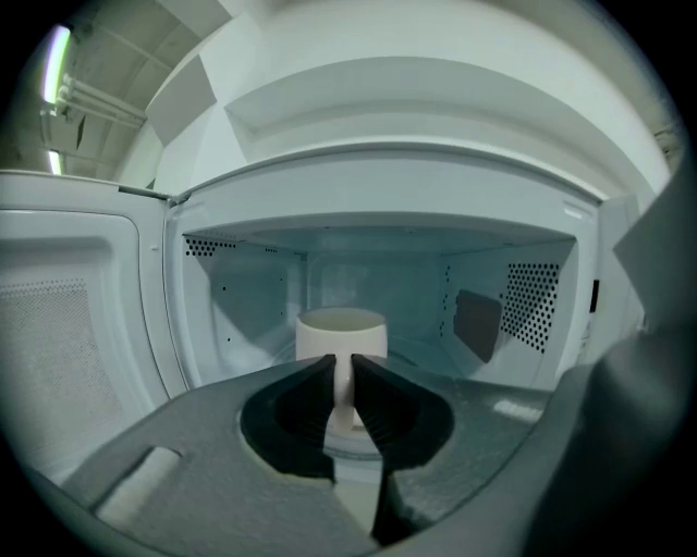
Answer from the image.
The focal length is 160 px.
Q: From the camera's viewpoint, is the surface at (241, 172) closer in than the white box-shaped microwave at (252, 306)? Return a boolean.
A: true
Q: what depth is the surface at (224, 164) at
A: Depth: 39.4cm.
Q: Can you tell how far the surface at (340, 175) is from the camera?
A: I'd say 7.1cm.
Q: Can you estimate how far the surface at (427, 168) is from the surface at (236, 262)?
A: Roughly 20.8cm in a straight line.
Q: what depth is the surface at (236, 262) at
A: I'd estimate 17.7cm.
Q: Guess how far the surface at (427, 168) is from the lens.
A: Depth: 6.3cm.
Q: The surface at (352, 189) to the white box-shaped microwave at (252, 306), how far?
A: Looks like 22.5cm.
